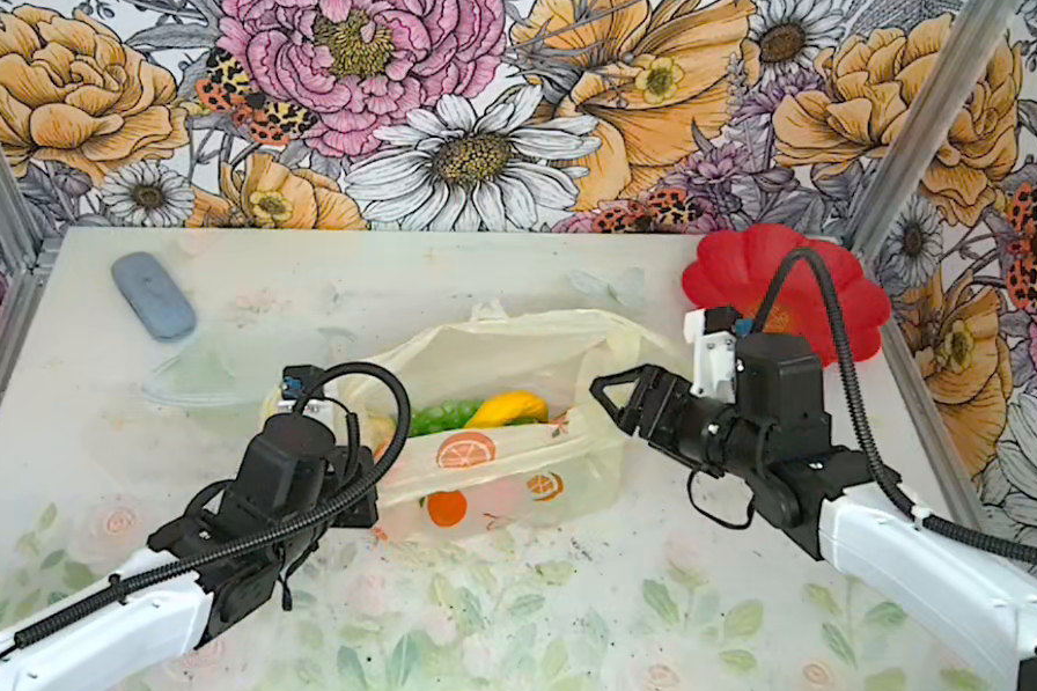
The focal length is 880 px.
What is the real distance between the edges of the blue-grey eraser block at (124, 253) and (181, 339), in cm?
16.2
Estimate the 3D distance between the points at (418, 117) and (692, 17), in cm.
34.6
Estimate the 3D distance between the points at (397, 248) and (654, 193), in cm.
36.8
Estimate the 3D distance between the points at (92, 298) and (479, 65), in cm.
60.5
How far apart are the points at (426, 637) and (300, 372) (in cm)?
32.0
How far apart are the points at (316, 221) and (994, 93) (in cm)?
85.0
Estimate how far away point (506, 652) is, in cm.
87.8
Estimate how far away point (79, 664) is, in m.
0.505
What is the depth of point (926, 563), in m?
0.539
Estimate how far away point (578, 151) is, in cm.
116.1
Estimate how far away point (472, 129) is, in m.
1.133
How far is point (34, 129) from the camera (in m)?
1.134
